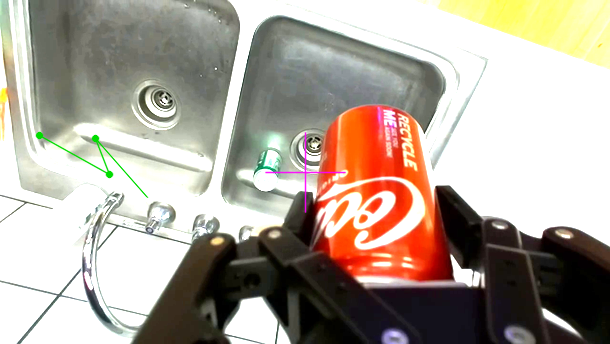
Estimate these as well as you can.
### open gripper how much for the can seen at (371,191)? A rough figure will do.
5 cm

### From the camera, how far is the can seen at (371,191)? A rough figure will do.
It's about 14 cm away.

